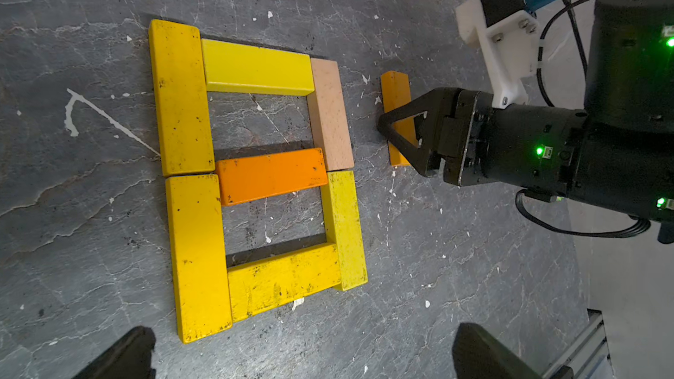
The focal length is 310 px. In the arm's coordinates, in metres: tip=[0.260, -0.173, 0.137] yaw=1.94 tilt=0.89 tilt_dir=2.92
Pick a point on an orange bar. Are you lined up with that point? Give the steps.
Orange bar: at (255, 177)
Where the gripper would land, going straight down: (201, 303)
Gap right in the image ≈ 0.031 m
Gap up in the image ≈ 0.074 m
Image right, in the arm's axes = (cos(yaw), sin(yaw)) = (cos(1.94), sin(1.94)) = (-0.361, 0.933)
Image up, in the arm's axes = (-sin(yaw), cos(yaw)) = (-0.933, -0.361)
Move = gap right * image right + gap up * image up = 0.031 * (-0.361, 0.933) + 0.074 * (-0.933, -0.361) = (-0.080, 0.002) m
Goal = tip + move = (0.260, -0.173) + (-0.080, 0.002) = (0.180, -0.171) m
Distance to move = sqrt((-0.080)^2 + 0.002^2) = 0.080 m
Lined up (within 0.02 m)? 0.080 >= 0.02, so no
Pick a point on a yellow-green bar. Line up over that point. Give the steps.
Yellow-green bar: at (249, 69)
Where the gripper would land, going straight down: (201, 303)
Gap right in the image ≈ 0.021 m
Gap up in the image ≈ 0.146 m
Image right, in the arm's axes = (cos(yaw), sin(yaw)) = (cos(1.94), sin(1.94)) = (-0.361, 0.933)
Image up, in the arm's axes = (-sin(yaw), cos(yaw)) = (-0.933, -0.361)
Move = gap right * image right + gap up * image up = 0.021 * (-0.361, 0.933) + 0.146 * (-0.933, -0.361) = (-0.144, -0.033) m
Goal = tip + move = (0.260, -0.173) + (-0.144, -0.033) = (0.116, -0.206) m
Distance to move = sqrt((-0.144)^2 + (-0.033)^2) = 0.148 m
Lined up already (within 0.02 m)? 0.148 >= 0.02, so no
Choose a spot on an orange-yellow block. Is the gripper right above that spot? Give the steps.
Orange-yellow block: at (394, 81)
Where the gripper would land, going straight down: (201, 303)
Gap right in the image ≈ 0.180 m
Gap up in the image ≈ 0.185 m
Image right, in the arm's axes = (cos(yaw), sin(yaw)) = (cos(1.94), sin(1.94)) = (-0.361, 0.933)
Image up, in the arm's axes = (-sin(yaw), cos(yaw)) = (-0.933, -0.361)
Move = gap right * image right + gap up * image up = 0.180 * (-0.361, 0.933) + 0.185 * (-0.933, -0.361) = (-0.238, 0.101) m
Goal = tip + move = (0.260, -0.173) + (-0.238, 0.101) = (0.022, -0.072) m
Distance to move = sqrt((-0.238)^2 + 0.101^2) = 0.259 m
Lined up (within 0.02 m)? 0.259 >= 0.02, so no
